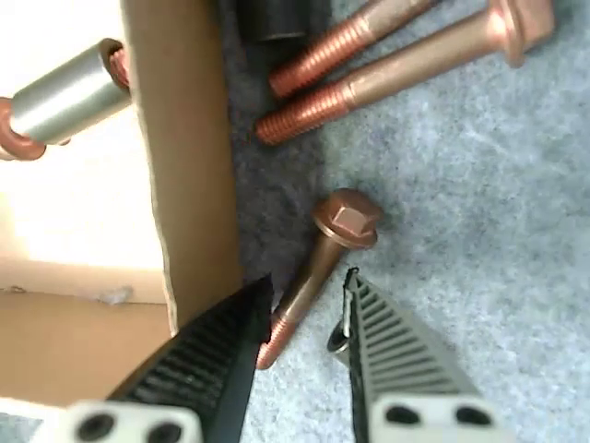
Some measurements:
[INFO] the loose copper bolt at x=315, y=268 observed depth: 0.131 m
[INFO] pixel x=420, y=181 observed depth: 0.122 m
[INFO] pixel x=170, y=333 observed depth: 0.136 m
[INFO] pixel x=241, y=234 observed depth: 0.141 m
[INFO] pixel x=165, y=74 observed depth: 0.088 m
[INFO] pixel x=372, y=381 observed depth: 0.085 m
